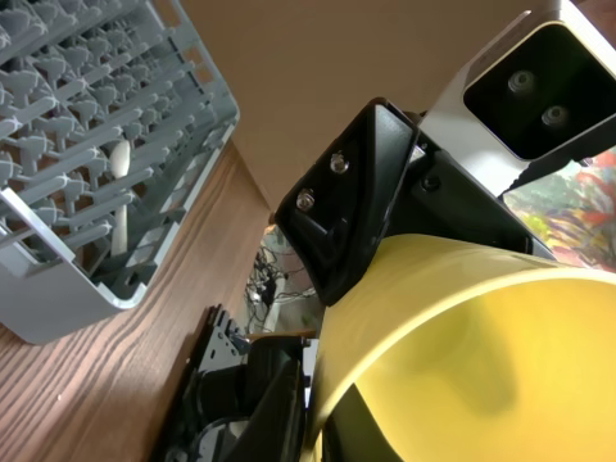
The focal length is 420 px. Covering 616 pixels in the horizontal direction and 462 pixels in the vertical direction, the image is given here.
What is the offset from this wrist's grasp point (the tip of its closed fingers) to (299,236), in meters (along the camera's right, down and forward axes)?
(-0.004, -0.032, 0.059)

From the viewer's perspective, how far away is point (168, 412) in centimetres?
49.0

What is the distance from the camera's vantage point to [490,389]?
12.6 centimetres

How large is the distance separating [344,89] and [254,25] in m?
0.202

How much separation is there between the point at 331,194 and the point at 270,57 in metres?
0.704

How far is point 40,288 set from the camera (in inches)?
12.81

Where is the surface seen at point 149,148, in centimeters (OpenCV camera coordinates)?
(-19.3, -10.1, 51.2)

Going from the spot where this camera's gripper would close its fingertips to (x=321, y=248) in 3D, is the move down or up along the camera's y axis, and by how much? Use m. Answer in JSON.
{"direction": "up", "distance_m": 0.028}

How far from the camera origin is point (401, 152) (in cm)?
14.3

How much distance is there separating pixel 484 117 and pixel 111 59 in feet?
1.783

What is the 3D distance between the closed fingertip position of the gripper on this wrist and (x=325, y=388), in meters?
0.020

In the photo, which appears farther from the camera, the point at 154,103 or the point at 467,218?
the point at 154,103

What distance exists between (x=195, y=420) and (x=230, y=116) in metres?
0.463

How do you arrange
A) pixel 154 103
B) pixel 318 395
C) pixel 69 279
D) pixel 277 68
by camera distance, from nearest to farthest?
1. pixel 318 395
2. pixel 69 279
3. pixel 154 103
4. pixel 277 68

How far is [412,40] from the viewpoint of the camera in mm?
747

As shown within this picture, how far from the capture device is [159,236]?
438 mm

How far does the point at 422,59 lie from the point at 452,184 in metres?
0.685

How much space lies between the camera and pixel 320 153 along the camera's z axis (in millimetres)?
884

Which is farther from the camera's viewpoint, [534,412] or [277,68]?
[277,68]

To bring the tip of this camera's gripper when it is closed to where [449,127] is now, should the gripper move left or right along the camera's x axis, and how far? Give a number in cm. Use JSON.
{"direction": "right", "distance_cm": 6.1}

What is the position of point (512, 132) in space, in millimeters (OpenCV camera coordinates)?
(83, -40, 166)

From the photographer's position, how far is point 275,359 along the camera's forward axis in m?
0.455

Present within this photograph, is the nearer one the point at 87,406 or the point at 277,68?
the point at 87,406

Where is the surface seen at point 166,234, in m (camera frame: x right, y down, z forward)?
(-0.145, 0.003, 0.431)

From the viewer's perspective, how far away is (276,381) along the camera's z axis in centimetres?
8.0

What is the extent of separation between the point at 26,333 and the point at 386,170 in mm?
361

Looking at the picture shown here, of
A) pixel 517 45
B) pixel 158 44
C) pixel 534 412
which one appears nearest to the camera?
pixel 534 412
